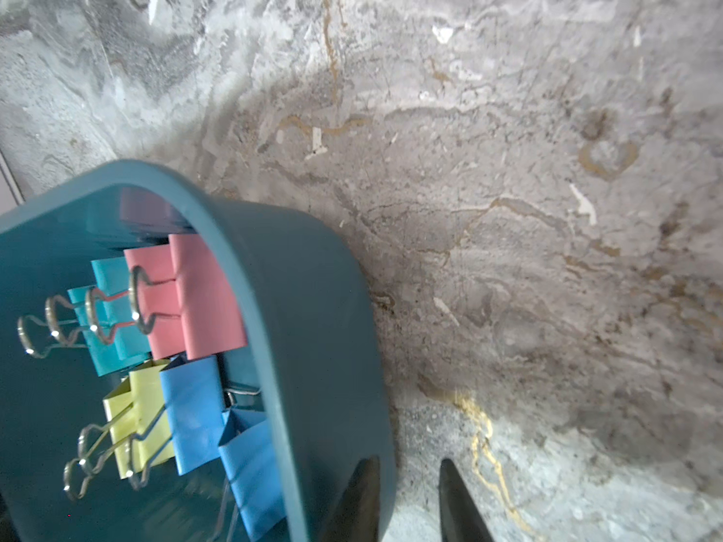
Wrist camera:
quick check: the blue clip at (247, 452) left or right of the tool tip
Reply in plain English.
Pretty sure it's left.

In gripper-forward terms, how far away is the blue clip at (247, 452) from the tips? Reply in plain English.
Approx. 0.039 meters.

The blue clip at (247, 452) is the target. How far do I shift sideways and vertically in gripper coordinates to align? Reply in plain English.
It's 0.075 meters to the left and 0.041 meters down.

